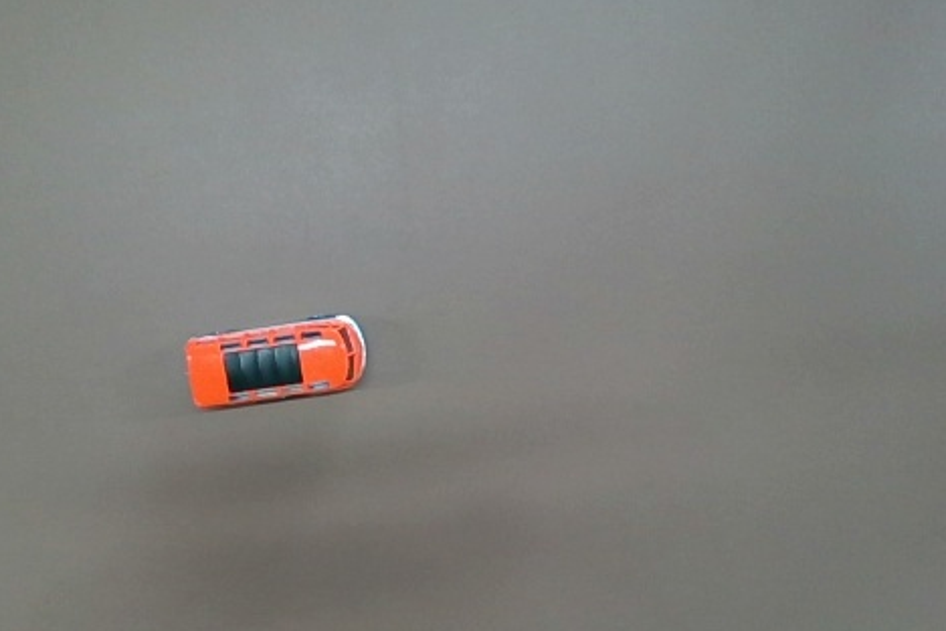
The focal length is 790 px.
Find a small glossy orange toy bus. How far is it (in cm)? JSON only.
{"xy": [306, 358], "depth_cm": 52.6}
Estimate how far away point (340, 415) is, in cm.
58.2
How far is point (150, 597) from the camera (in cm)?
59.9
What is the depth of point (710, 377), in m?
0.582
